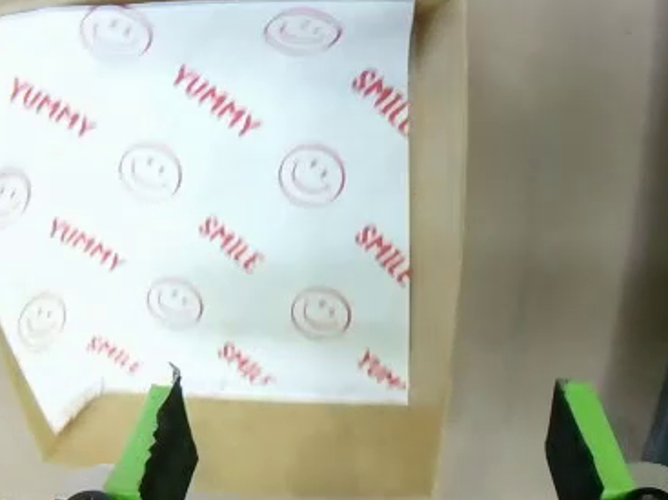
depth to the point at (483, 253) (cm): 18.0
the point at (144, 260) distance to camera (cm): 18.1
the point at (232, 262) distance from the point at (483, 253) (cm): 6.9
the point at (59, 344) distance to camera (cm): 19.1
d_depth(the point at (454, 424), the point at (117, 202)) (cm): 3.6
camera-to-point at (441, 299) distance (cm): 18.5
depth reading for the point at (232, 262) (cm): 18.0
